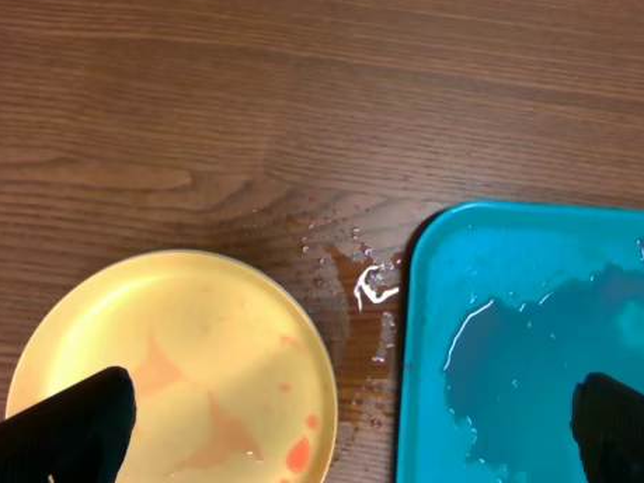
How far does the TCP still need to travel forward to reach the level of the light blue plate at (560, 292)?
18.8 centimetres
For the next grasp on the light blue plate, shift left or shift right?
right
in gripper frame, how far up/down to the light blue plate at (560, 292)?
10.0 centimetres down
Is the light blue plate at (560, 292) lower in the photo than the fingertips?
no
